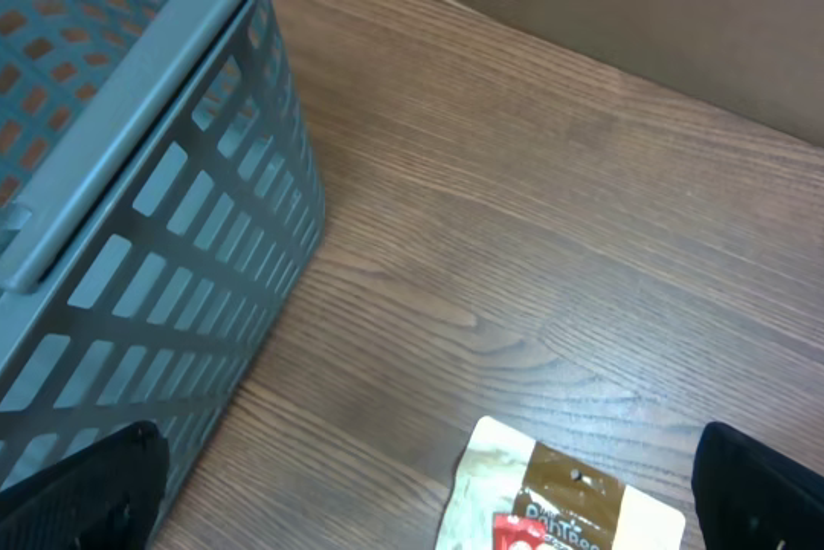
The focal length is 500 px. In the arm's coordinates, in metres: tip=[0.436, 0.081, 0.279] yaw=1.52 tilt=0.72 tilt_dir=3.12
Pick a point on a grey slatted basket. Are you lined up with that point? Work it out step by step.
Grey slatted basket: at (122, 280)
Going straight down, the gripper lands at: (431, 422)
Error right in the image: about -0.108 m
Error up in the image: about 0.052 m
Image right, in the arm's axes = (cos(yaw), sin(yaw)) = (cos(1.52), sin(1.52)) = (0.051, 0.999)
Image up, in the arm's axes = (-sin(yaw), cos(yaw)) = (-0.999, 0.051)
Move = error right * image right + error up * image up = -0.108 * (0.051, 0.999) + 0.052 * (-0.999, 0.051) = (-0.057, -0.105) m
Target = tip + move = (0.436, 0.081) + (-0.057, -0.105) = (0.379, -0.024) m
Distance to move = sqrt((-0.057)^2 + (-0.105)^2) = 0.119 m
Lined up (within 0.02 m)? 0.119 >= 0.02, so no
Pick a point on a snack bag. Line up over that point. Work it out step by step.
Snack bag: at (519, 480)
Going straight down, the gripper lands at: (431, 422)
Error right in the image: about 0.063 m
Error up in the image: about -0.039 m
Image right, in the arm's axes = (cos(yaw), sin(yaw)) = (cos(1.52), sin(1.52)) = (0.051, 0.999)
Image up, in the arm's axes = (-sin(yaw), cos(yaw)) = (-0.999, 0.051)
Move = error right * image right + error up * image up = 0.063 * (0.051, 0.999) + (-0.039) * (-0.999, 0.051) = (0.042, 0.061) m
Target = tip + move = (0.436, 0.081) + (0.042, 0.061) = (0.478, 0.142) m
Distance to move = sqrt(0.042^2 + 0.061^2) = 0.074 m
Already lined up (within 0.02 m)? 0.074 >= 0.02, so no
